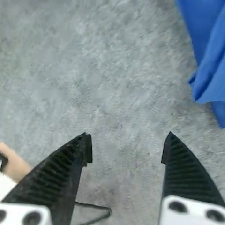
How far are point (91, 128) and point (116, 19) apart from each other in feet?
0.337

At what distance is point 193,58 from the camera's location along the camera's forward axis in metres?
0.179

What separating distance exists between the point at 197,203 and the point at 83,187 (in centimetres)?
18.9

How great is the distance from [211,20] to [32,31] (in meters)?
0.136

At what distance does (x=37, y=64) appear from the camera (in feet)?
0.599

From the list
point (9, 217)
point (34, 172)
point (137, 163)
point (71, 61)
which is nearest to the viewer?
point (9, 217)

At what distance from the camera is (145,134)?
0.215m

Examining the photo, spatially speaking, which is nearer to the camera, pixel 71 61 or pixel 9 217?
pixel 9 217

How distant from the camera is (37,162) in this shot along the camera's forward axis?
231 millimetres

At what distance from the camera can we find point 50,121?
20.8 centimetres

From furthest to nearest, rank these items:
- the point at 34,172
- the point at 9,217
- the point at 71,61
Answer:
the point at 71,61 > the point at 34,172 > the point at 9,217

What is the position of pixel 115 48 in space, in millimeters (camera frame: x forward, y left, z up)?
(176, -2, 53)

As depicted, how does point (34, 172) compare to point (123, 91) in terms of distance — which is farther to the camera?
point (123, 91)

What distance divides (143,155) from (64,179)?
0.474ft

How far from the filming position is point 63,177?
95mm

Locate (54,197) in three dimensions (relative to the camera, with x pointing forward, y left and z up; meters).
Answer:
(0.083, 0.023, -0.034)

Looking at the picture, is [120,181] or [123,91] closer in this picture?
[123,91]

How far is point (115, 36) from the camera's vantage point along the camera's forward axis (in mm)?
172

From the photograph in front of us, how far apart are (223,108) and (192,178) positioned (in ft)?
0.415

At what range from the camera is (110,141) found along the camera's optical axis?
0.219 meters

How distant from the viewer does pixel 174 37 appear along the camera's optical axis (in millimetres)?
170

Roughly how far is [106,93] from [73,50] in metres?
0.047

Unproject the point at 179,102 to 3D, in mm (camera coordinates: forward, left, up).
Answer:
(198, -62, 10)
